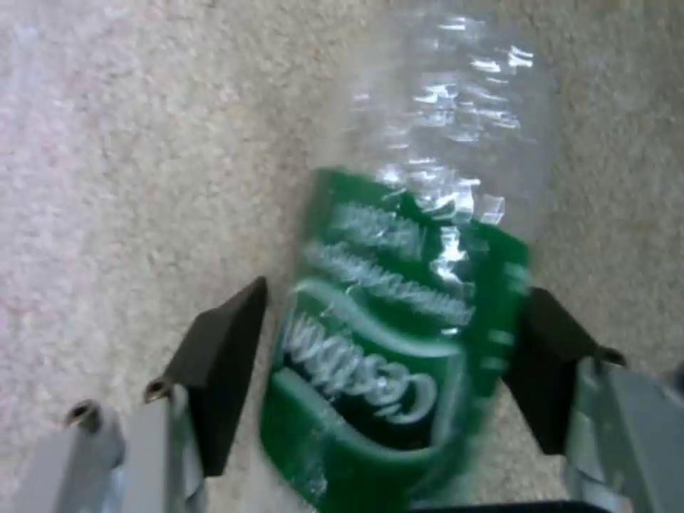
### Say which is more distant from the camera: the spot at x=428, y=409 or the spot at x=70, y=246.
the spot at x=70, y=246

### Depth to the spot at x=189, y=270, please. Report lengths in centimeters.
12.7 centimeters

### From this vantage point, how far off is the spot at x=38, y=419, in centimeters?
12.1 centimeters

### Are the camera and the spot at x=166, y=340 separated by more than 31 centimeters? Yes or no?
no

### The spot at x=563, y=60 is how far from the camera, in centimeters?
14.0 centimeters

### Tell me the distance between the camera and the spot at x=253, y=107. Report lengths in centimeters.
13.0 centimeters

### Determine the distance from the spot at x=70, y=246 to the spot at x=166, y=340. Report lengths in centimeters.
4.2 centimeters

